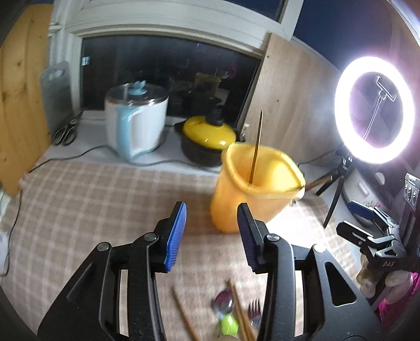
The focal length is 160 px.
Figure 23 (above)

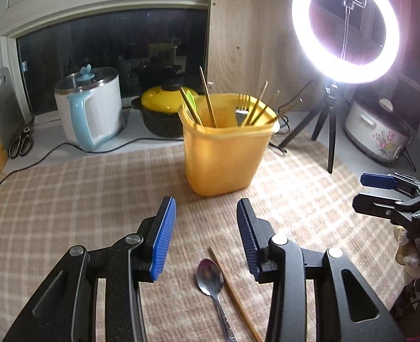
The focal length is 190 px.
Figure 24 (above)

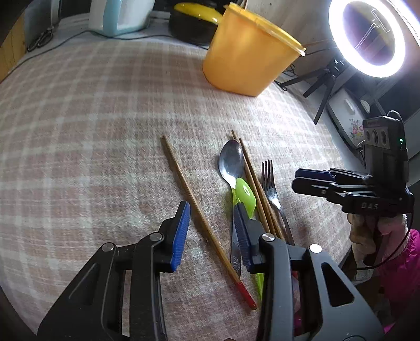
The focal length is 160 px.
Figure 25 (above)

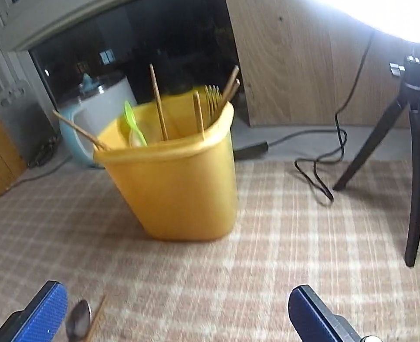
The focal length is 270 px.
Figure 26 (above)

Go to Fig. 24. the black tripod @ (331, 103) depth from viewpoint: 35.1 cm
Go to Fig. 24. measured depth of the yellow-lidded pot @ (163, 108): 39.1 cm
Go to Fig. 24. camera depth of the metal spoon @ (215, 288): 21.9 cm
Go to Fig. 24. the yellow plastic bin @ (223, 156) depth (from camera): 26.4 cm
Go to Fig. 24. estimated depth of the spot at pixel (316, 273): 6.6 cm
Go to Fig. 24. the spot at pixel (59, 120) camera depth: 45.6 cm
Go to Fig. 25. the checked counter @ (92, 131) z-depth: 14.3 cm
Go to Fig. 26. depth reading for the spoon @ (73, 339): 21.9 cm
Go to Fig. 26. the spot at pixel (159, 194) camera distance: 27.0 cm
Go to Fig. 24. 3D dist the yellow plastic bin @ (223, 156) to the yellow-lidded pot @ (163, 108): 20.6 cm
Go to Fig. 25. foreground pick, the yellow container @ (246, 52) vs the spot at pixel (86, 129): the spot at pixel (86, 129)
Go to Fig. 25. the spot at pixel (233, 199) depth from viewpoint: 17.8 cm
